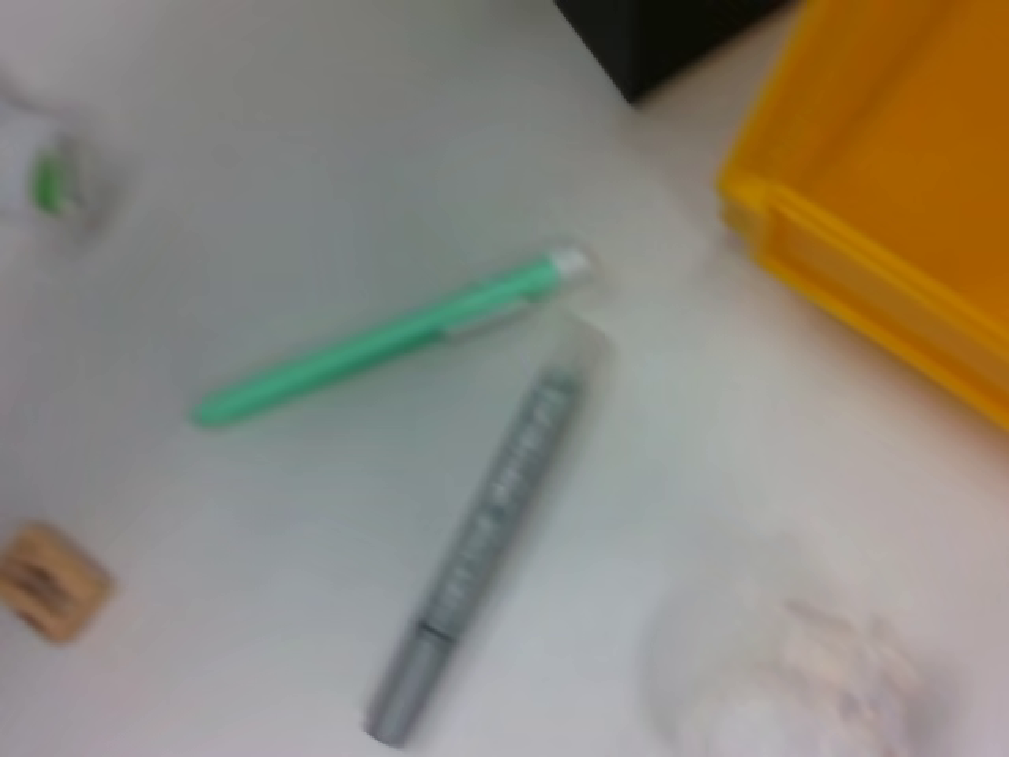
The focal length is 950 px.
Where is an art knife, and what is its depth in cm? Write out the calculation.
Pixel: (394, 335)
Edges: (198, 423), (587, 260)
Size in the image = √((587 - 198)² + (423 - 260)²) = 422 px
Physical size ≈ 13.0 cm
Distance from the camera = focal length · physical size / size in the image = 950 · 13.0 / 422 = 29.3 cm
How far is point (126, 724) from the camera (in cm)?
28.0
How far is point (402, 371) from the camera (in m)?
0.293
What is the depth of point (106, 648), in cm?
28.5
